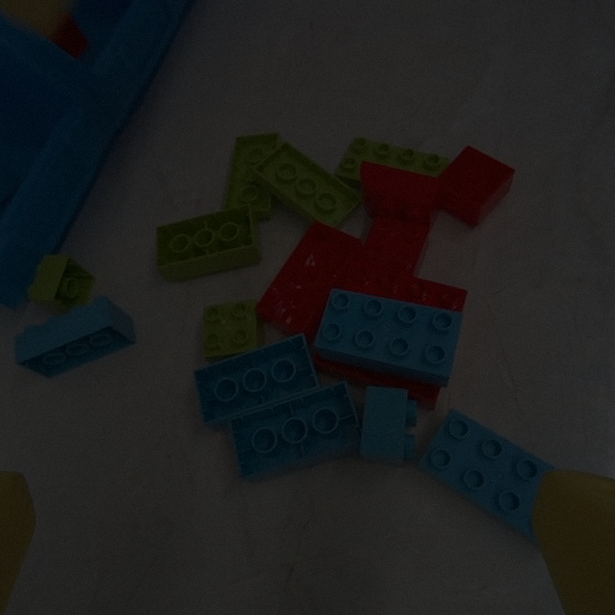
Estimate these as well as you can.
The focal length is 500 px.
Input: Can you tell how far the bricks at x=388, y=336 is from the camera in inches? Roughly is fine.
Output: 9 in
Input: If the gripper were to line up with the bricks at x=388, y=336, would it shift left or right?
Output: Right
